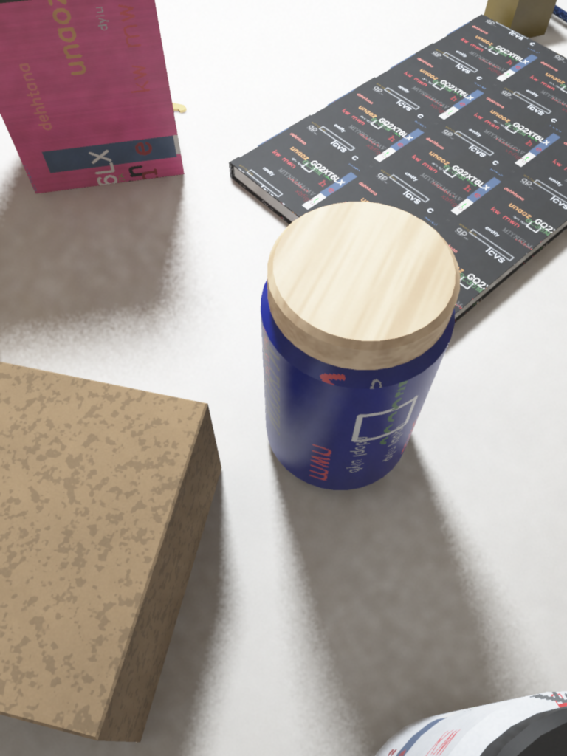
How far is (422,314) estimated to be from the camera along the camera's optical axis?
185mm

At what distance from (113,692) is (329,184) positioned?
0.940 ft

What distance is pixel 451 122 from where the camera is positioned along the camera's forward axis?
1.288ft

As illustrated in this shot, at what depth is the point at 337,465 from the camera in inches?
9.75

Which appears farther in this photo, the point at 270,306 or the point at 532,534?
the point at 532,534

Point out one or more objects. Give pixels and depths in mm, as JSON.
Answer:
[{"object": "jar", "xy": [353, 339], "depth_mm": 180}]

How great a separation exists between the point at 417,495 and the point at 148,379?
142 millimetres

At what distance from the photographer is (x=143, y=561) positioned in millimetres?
198

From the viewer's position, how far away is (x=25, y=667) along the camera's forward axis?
0.182 meters

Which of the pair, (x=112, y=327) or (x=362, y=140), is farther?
(x=362, y=140)

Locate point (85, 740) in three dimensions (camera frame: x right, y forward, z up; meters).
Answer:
(-0.073, 0.227, -0.134)

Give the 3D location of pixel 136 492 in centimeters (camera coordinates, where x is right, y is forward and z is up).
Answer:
(-5.0, 21.0, -3.9)

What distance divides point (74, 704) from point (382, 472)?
0.148 m

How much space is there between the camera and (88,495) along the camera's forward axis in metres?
0.210

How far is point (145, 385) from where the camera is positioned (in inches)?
12.04

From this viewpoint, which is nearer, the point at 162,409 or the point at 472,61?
the point at 162,409

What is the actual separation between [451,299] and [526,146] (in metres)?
0.248

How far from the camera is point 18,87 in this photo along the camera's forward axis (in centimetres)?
31.7
